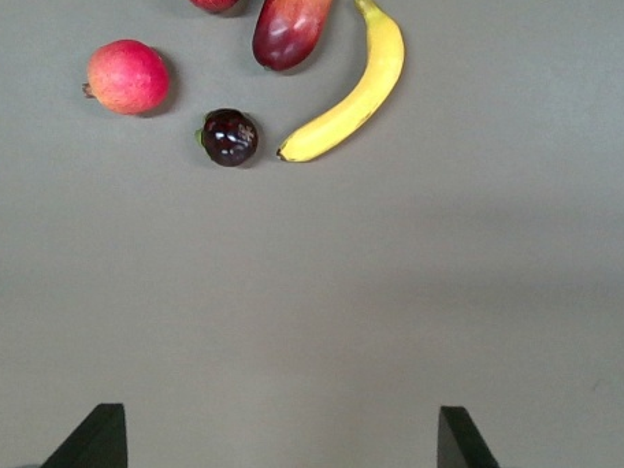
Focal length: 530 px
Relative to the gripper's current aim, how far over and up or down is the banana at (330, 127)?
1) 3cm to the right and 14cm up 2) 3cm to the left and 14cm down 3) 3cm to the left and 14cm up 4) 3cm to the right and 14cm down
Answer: 1
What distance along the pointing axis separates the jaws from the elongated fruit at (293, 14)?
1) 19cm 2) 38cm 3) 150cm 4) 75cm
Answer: 2
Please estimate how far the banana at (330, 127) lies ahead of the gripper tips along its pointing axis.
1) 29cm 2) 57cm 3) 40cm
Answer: 3
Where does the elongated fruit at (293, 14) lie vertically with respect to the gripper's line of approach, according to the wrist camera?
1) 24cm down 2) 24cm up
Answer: 2
